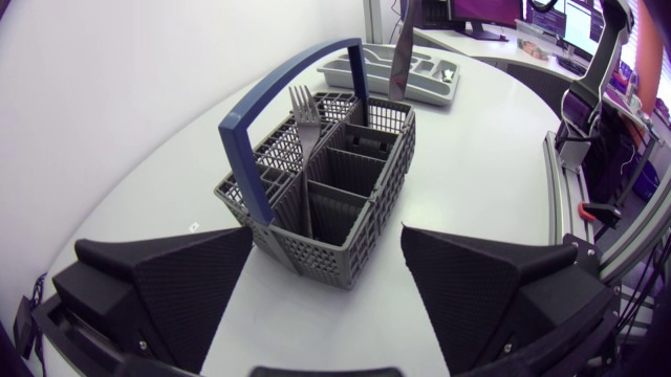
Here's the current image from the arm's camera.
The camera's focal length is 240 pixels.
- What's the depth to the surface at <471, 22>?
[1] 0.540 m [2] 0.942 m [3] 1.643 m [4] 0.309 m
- [2]
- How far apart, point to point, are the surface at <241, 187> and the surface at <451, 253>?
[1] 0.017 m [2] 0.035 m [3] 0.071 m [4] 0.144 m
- [4]
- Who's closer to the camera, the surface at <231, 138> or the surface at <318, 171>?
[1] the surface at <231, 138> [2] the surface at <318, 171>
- [1]
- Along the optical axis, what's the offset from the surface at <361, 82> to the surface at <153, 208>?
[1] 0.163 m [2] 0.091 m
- [2]
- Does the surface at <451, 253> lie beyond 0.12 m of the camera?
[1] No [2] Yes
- [1]
